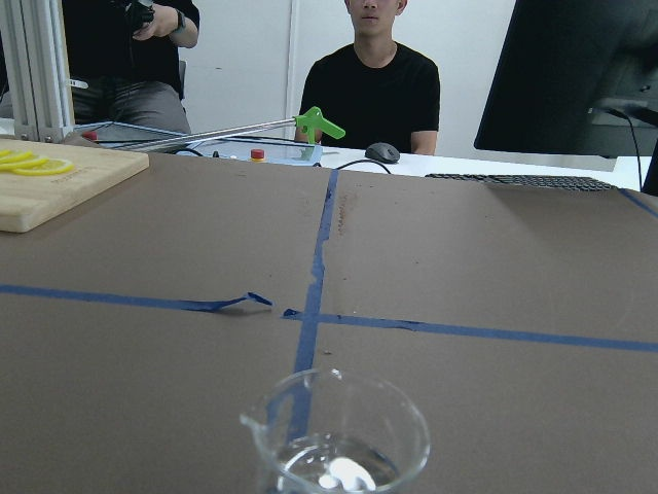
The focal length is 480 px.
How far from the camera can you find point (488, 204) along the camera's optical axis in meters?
0.578

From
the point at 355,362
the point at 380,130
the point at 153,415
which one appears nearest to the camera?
the point at 153,415

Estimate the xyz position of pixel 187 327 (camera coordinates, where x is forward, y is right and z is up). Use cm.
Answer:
(28.2, -8.4, -4.9)

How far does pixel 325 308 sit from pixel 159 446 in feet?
0.464

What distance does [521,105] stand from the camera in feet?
2.275

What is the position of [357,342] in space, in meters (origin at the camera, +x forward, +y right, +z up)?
(0.283, 0.016, -0.058)

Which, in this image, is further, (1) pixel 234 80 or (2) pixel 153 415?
(1) pixel 234 80

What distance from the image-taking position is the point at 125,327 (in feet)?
0.906

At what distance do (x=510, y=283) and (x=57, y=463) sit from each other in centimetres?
31.9

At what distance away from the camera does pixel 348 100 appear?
1586 millimetres

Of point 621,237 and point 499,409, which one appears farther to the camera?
point 621,237

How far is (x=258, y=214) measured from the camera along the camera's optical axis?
47.6 cm

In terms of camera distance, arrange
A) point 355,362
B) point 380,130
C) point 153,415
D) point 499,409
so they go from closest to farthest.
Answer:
point 153,415 → point 499,409 → point 355,362 → point 380,130

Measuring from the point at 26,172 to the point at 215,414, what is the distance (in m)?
0.380

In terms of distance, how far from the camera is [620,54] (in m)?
0.696

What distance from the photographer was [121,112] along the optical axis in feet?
5.085

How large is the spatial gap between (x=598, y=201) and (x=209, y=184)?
19.84 inches

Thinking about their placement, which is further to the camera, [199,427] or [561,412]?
[561,412]

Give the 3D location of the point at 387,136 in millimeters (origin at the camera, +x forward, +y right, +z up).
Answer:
(1582, 189, 363)

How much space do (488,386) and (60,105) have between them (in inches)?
24.93

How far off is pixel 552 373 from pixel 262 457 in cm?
17.4

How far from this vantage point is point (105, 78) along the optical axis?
1.567 m

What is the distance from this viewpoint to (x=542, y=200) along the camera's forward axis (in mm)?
616
